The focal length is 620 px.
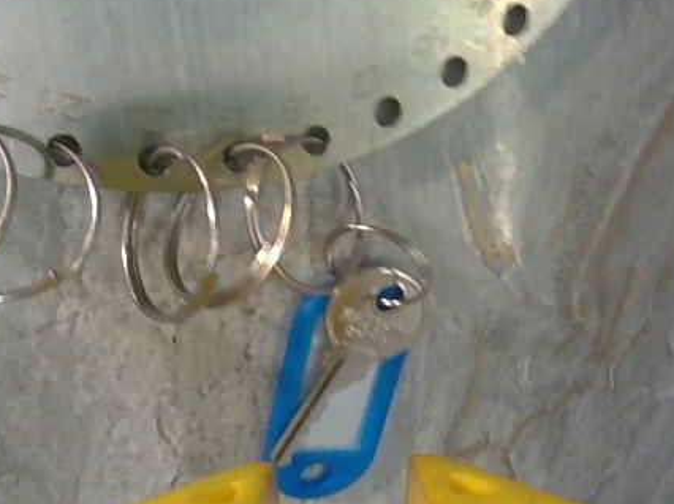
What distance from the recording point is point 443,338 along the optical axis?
11.5 cm

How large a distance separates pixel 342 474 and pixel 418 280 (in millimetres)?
42

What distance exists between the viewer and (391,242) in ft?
0.339

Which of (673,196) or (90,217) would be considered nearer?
(90,217)

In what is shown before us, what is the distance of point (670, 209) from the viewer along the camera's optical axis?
0.379ft

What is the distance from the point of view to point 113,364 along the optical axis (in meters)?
0.099

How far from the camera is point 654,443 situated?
5.67 inches

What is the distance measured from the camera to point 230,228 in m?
0.095

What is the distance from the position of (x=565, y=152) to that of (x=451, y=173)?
0.068 feet

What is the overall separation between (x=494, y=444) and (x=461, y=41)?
0.083 m

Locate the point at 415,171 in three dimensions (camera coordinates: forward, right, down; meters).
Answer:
(0.099, 0.012, -0.013)

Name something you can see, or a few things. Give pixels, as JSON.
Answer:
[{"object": "silvery holed metal keyring", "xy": [306, 51]}]

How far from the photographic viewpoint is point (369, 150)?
95 mm

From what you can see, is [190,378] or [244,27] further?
[190,378]

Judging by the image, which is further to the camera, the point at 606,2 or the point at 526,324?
the point at 526,324

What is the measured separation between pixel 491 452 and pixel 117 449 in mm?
75

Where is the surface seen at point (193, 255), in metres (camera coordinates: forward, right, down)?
(0.095, -0.022, 0.000)

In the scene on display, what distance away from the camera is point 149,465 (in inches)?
4.30
